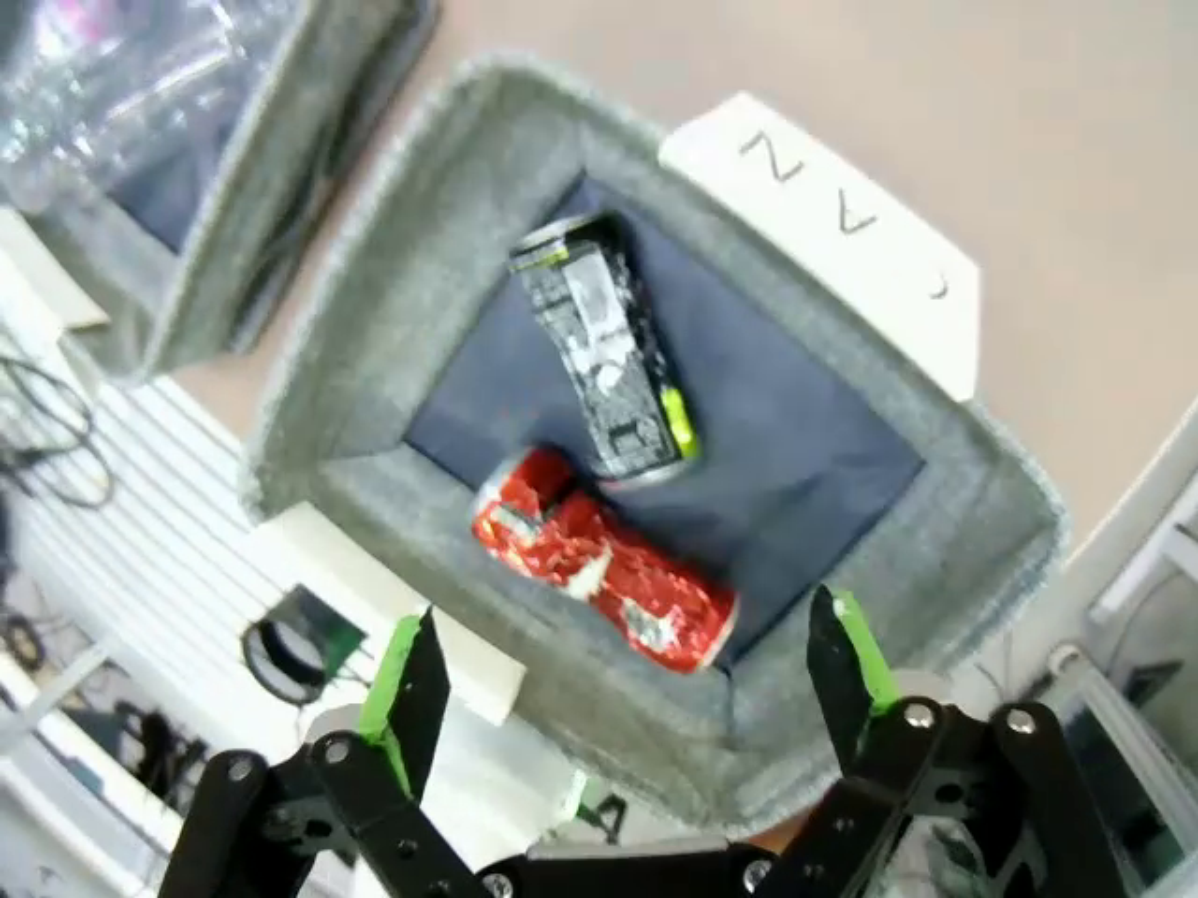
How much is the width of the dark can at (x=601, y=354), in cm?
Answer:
4.1 cm
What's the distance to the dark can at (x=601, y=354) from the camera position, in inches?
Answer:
10.9 in
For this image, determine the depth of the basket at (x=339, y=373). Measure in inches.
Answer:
11.7 in
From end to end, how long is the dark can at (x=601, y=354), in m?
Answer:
0.114 m
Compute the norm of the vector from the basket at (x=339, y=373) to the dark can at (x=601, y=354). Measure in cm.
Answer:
12.2 cm
